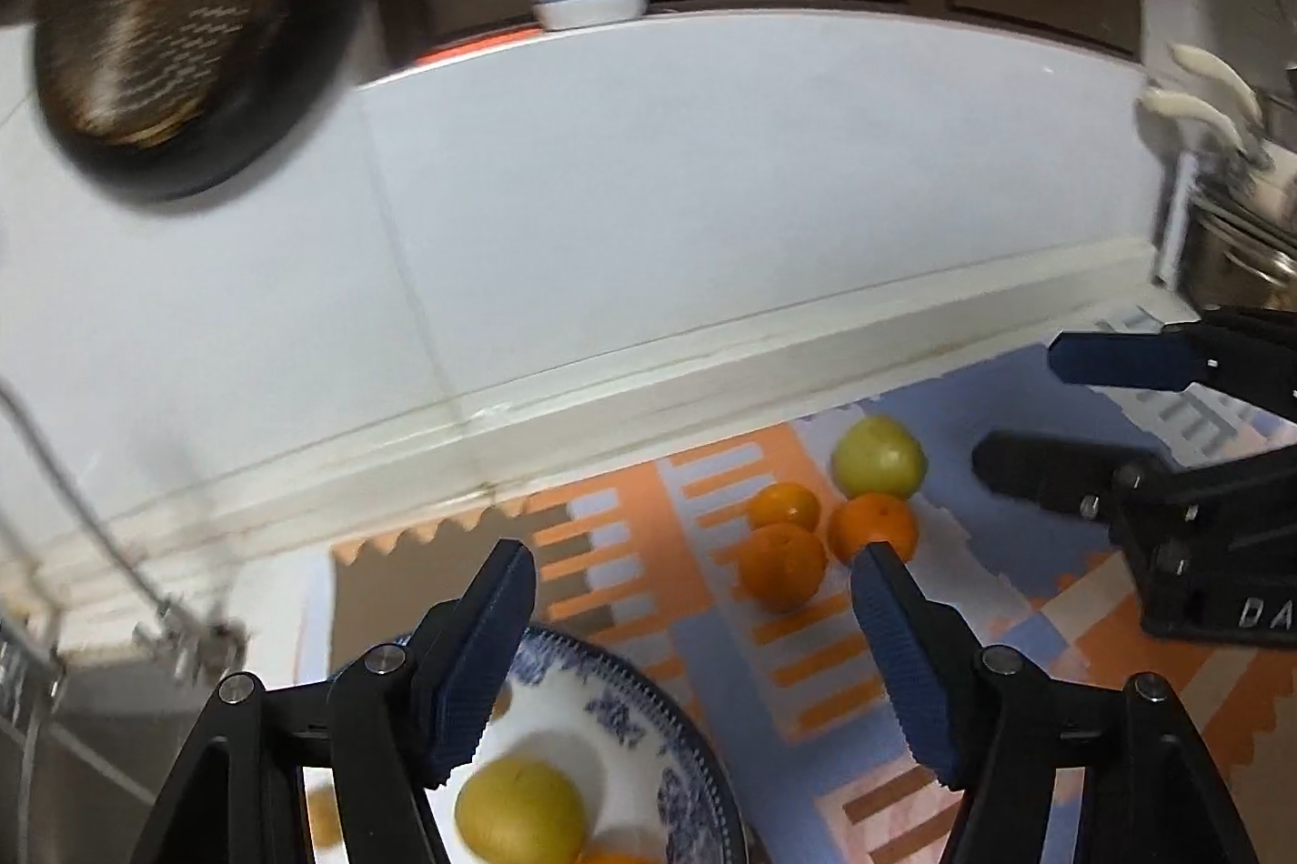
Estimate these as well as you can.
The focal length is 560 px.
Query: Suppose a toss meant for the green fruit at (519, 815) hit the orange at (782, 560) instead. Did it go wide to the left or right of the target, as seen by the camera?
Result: right
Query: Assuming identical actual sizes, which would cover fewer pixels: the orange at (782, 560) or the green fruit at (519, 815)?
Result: the orange
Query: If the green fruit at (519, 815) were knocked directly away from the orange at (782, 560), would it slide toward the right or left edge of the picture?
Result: left
